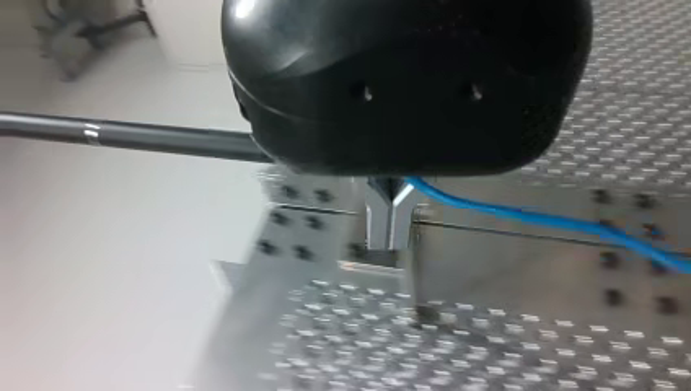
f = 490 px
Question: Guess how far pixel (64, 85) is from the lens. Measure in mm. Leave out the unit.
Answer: 1959

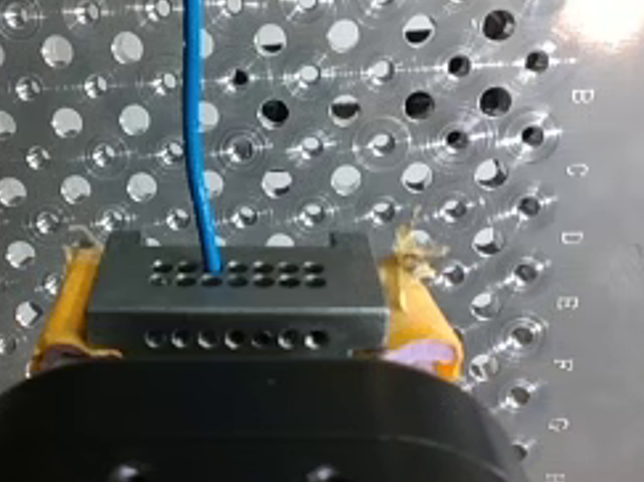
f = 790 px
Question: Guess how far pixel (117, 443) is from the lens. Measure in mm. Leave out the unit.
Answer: 74

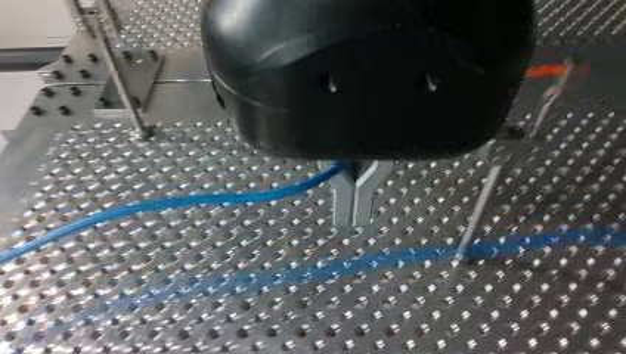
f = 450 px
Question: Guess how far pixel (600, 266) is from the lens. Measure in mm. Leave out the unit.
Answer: 330

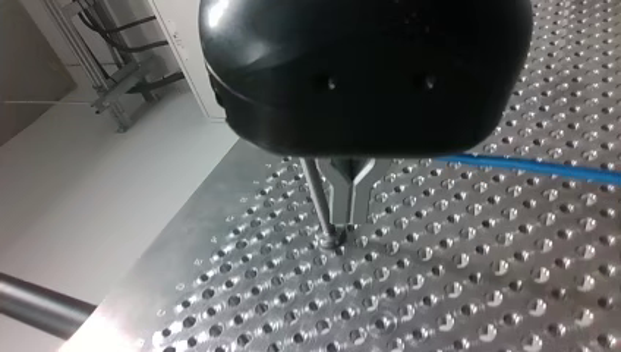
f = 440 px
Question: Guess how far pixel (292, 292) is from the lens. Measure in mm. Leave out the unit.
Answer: 265

